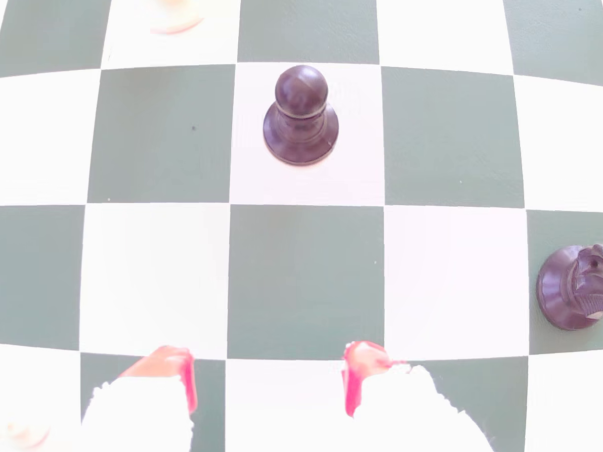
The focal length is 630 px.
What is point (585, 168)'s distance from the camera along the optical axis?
151 mm

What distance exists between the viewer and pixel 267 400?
0.140 metres

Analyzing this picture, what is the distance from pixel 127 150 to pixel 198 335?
49mm

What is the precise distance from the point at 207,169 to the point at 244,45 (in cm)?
3.5

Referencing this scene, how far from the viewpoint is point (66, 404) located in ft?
0.456

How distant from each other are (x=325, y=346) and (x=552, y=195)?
0.070 meters

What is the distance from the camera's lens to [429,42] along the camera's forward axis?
0.156m

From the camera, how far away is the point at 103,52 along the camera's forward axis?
0.509 feet

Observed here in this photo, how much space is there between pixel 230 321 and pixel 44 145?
0.221ft

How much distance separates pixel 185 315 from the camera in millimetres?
143

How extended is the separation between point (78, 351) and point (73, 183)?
0.042 meters

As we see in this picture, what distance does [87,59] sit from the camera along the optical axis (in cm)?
15.5

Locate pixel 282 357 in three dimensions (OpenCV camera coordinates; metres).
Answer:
(-0.004, 0.030, 0.142)

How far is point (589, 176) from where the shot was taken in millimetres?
150

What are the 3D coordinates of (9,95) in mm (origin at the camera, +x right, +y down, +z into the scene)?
(-81, -37, 153)

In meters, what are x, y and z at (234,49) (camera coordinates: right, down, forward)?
(-0.017, -0.046, 0.155)

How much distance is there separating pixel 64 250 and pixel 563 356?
128 millimetres

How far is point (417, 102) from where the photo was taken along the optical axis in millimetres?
153
